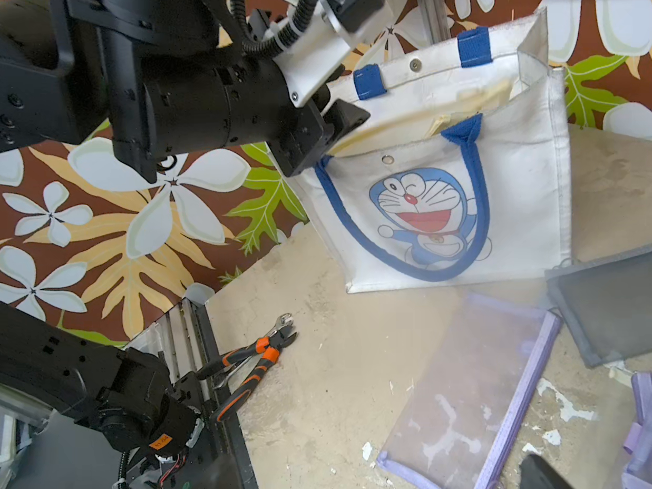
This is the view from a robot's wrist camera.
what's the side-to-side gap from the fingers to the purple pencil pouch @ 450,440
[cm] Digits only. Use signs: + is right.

7.5

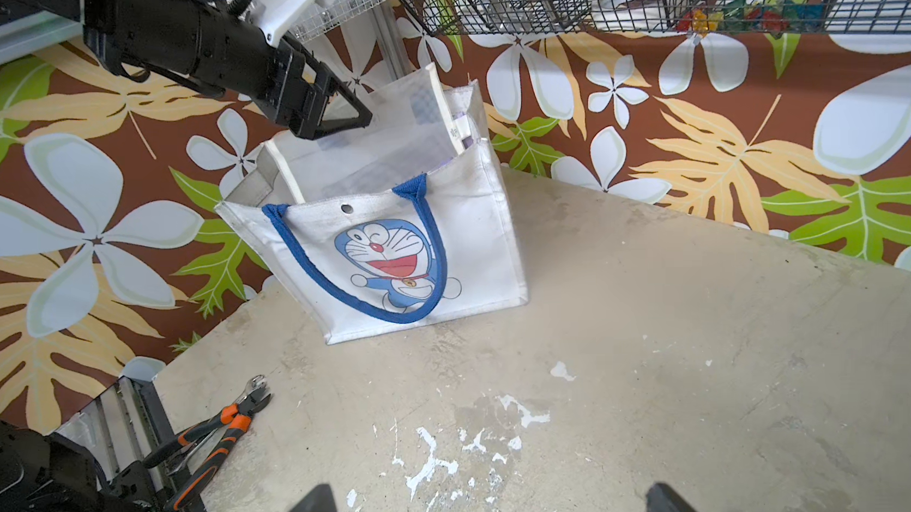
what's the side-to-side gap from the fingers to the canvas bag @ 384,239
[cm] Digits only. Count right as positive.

-12.8

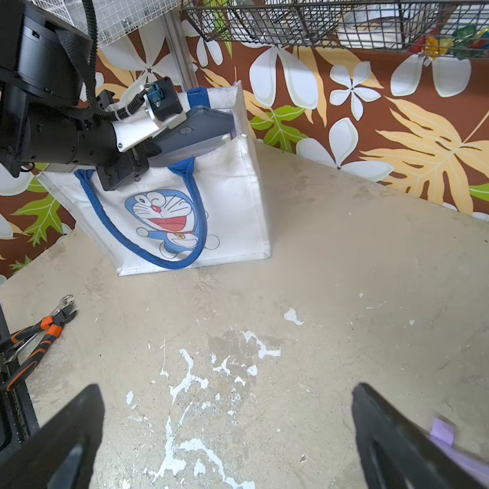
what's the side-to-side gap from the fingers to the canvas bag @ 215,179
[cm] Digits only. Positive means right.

-1.7

